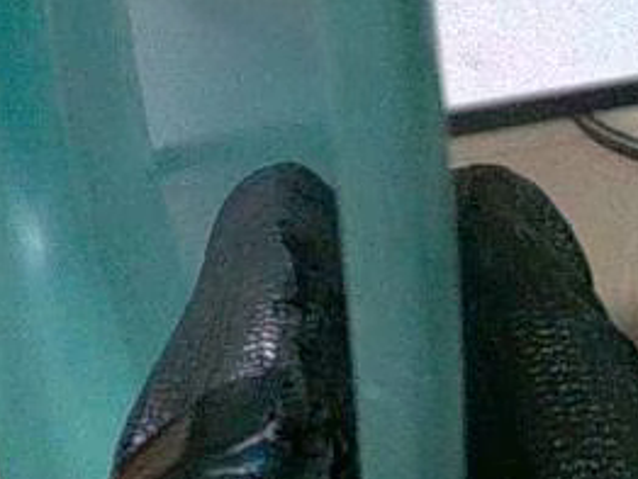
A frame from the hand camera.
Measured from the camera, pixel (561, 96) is 414 millimeters away.
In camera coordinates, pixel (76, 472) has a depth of 184 millimeters.
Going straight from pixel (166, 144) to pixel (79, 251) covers 47 millimeters.
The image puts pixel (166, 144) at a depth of 151 millimeters.
